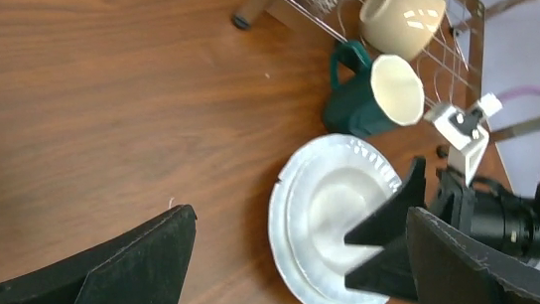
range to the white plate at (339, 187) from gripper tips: 31.9 centimetres.
